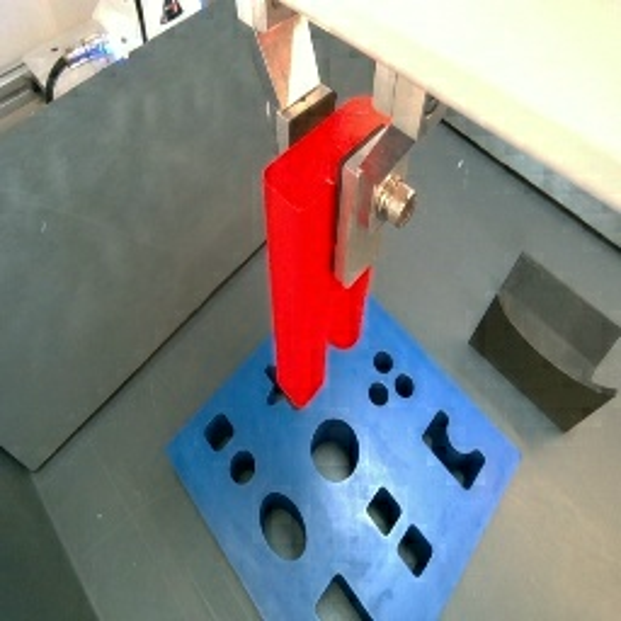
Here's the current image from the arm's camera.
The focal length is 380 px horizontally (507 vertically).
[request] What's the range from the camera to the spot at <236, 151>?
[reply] Estimated at 45.5 cm.
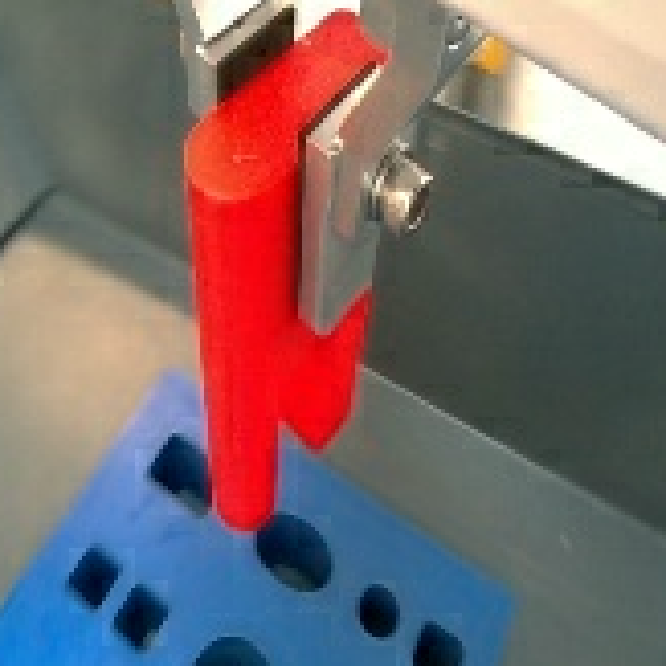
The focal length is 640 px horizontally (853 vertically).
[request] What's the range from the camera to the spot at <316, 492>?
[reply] Estimated at 36.2 cm.
